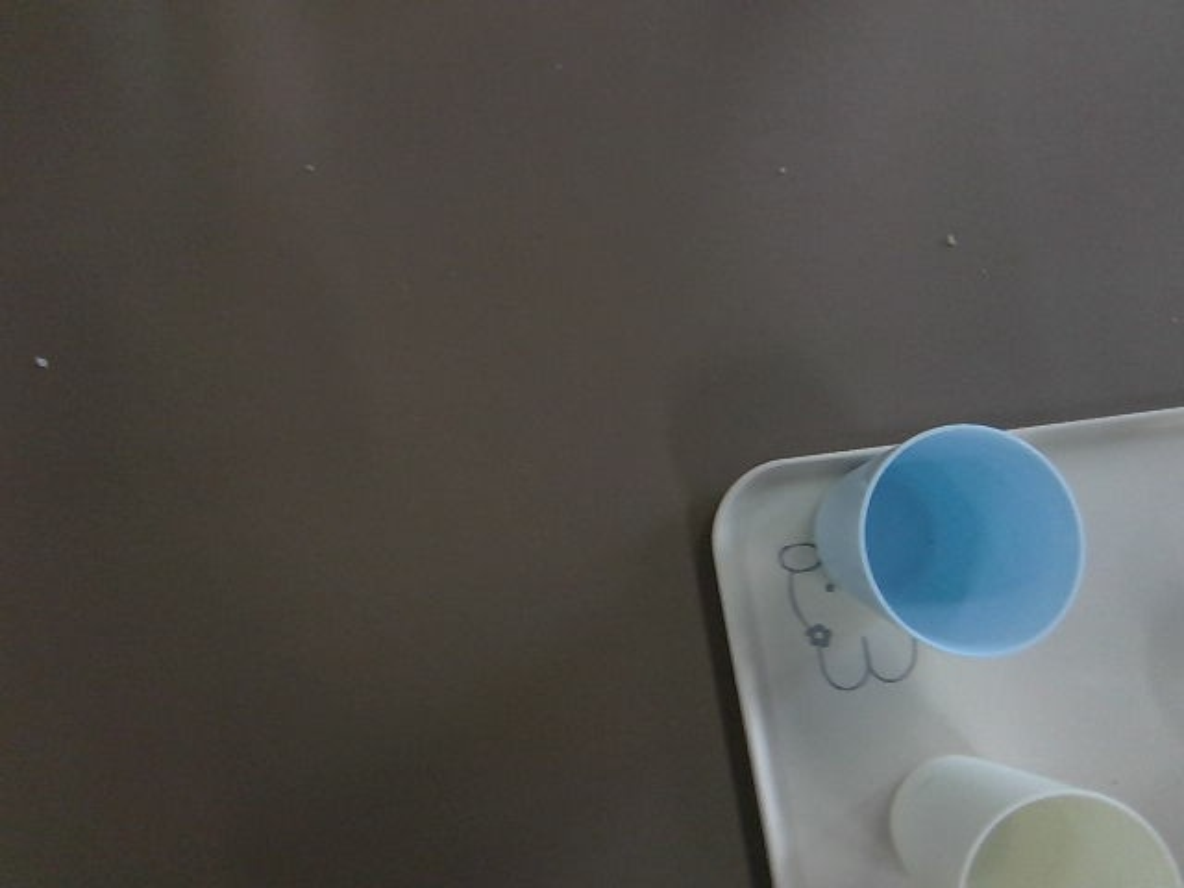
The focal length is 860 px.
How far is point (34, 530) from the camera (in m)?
0.363
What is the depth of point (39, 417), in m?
0.367
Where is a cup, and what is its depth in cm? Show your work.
Location: (972, 822)
Edge pixels: (890, 821), (1146, 821)
Span in the image = 1146 - 890 = 256 px
True span ≈ 9.5 cm
Distance from the camera = focal length · true span / span in the image = 860 · 9.5 / 256 = 31.9 cm
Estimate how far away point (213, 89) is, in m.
0.383
